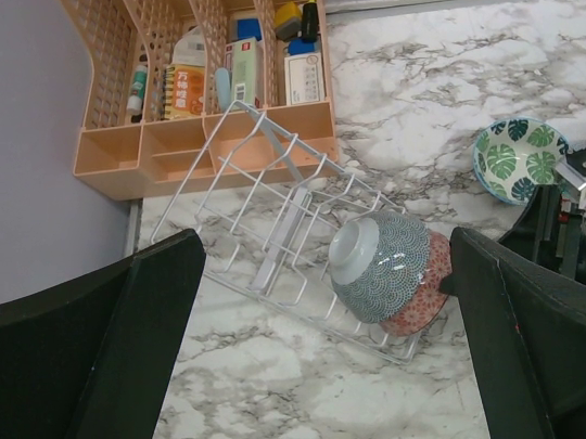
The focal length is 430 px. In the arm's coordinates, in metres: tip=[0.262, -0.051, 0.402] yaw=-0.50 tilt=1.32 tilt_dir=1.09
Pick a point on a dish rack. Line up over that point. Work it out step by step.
Dish rack: at (267, 233)
Spot straight below the gripper: (366, 341)
Error right in the picture ~ -0.126 m
Error up in the picture ~ 0.135 m
Picture right, in the arm's axes = (cos(yaw), sin(yaw)) = (cos(-0.50), sin(-0.50)) = (0.878, -0.479)
Picture up, in the arm's axes = (-sin(yaw), cos(yaw)) = (0.479, 0.878)
Move = error right * picture right + error up * picture up = -0.126 * (0.878, -0.479) + 0.135 * (0.479, 0.878) = (-0.046, 0.179) m
New position = tip + move = (0.262, -0.051) + (-0.046, 0.179) = (0.216, 0.128) m
Distance to move = sqrt((-0.046)**2 + 0.179**2) = 0.185 m
Lined up already (within 0.02 m)? 0.185 >= 0.02, so no
